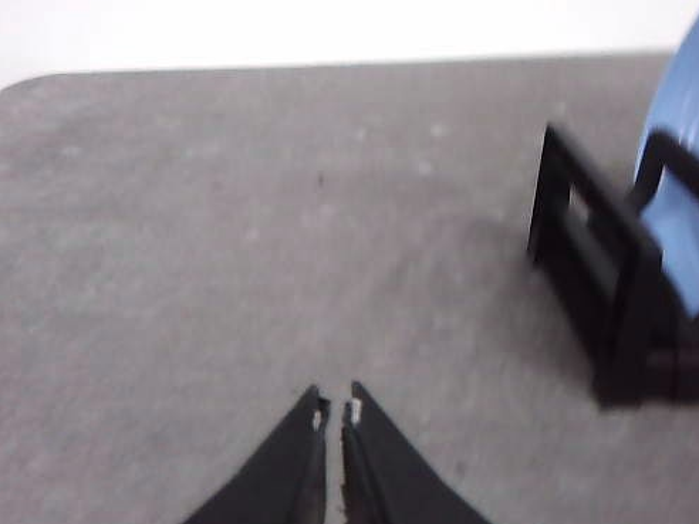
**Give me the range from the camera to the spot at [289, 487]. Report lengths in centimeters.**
About 7.5 centimeters from the camera.

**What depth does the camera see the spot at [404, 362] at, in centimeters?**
The depth is 30.0 centimeters.

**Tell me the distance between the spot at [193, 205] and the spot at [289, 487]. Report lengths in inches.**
I'd say 14.9 inches.

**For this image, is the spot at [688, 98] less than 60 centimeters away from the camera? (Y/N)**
Y

